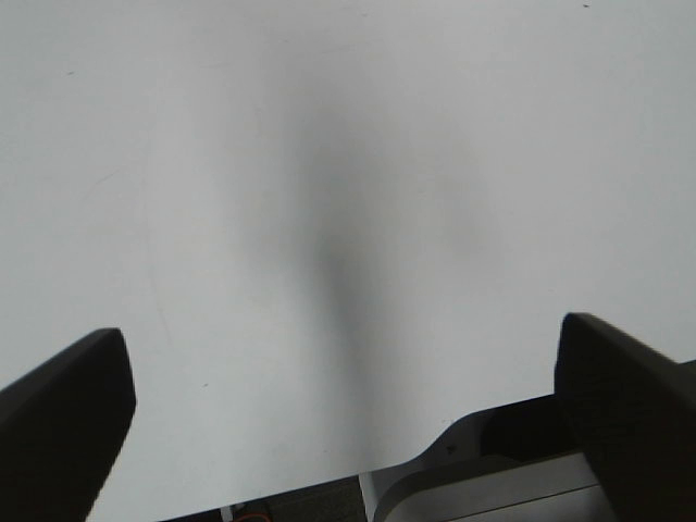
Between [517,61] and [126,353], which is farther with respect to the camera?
[517,61]

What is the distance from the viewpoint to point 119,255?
0.360 metres

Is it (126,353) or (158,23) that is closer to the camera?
(126,353)

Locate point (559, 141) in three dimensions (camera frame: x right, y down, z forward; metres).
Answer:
(0.148, -0.066, 0.376)

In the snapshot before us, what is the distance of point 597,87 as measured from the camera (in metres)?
0.376

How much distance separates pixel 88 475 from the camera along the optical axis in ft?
0.336

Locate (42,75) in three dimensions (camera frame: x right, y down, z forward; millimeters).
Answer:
(-198, -106, 354)

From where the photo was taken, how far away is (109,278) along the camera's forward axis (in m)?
0.360

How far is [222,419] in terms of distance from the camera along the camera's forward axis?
36.8 centimetres

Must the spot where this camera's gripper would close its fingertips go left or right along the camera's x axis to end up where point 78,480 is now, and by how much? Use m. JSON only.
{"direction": "left", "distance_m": 0.049}

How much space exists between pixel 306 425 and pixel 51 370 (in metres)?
0.295

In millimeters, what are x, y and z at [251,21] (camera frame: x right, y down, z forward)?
(-63, -144, 361)

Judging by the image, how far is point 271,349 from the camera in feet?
1.209

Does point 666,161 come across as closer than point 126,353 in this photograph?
No

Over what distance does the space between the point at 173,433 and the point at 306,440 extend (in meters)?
0.090

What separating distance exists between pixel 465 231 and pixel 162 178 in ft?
0.688

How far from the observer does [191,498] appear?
36.8cm

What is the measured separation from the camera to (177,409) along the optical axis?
366mm

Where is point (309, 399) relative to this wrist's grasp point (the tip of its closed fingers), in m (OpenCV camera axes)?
(-0.025, 0.080, 0.250)

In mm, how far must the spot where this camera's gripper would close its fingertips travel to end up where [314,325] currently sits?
252

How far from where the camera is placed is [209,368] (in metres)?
0.366

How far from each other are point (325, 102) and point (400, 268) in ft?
0.408

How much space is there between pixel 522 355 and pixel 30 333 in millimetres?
334

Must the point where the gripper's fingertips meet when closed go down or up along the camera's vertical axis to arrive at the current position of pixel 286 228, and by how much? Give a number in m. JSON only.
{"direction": "up", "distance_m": 0.037}

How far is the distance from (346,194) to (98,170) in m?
0.165
